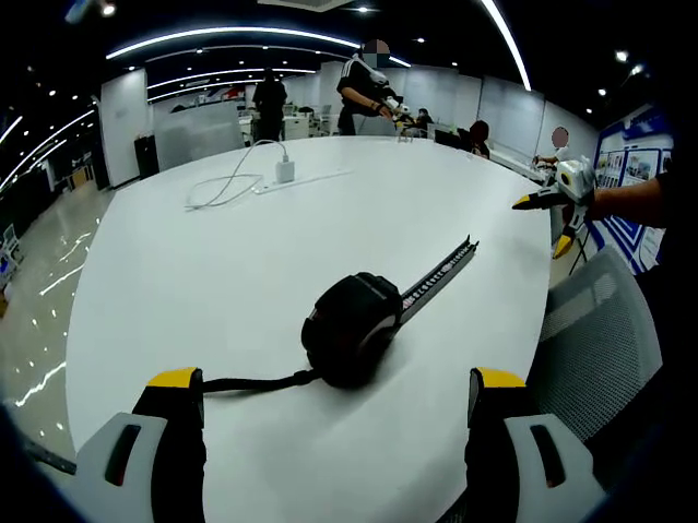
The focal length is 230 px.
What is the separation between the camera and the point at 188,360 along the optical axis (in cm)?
17.6

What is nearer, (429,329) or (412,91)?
(429,329)

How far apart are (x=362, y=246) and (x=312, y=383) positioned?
0.740ft

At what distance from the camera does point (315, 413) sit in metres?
0.161

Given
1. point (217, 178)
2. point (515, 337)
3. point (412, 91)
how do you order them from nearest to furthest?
point (515, 337)
point (217, 178)
point (412, 91)

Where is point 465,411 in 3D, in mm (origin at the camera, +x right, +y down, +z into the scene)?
(114, 143, 167)

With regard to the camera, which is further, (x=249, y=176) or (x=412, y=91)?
(x=412, y=91)

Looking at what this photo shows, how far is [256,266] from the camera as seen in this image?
0.298 meters

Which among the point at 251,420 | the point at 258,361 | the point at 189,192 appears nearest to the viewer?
the point at 251,420

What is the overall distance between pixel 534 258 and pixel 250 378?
1.831 ft

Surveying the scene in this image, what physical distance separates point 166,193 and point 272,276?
53.7 cm

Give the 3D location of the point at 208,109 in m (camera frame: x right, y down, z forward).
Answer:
(-0.686, -0.754, 0.794)

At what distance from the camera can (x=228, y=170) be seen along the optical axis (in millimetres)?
646

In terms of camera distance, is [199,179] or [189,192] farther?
[199,179]

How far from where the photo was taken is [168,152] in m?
0.743

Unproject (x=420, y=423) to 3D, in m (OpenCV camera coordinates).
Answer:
(0.063, 0.141, 0.159)

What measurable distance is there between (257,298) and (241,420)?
0.144 meters

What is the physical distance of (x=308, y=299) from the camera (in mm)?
263

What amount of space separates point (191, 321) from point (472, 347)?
0.324m

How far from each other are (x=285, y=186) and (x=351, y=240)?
27.6 centimetres

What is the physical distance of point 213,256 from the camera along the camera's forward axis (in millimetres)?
307

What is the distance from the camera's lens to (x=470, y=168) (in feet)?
3.360

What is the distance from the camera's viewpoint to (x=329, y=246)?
1.148 ft
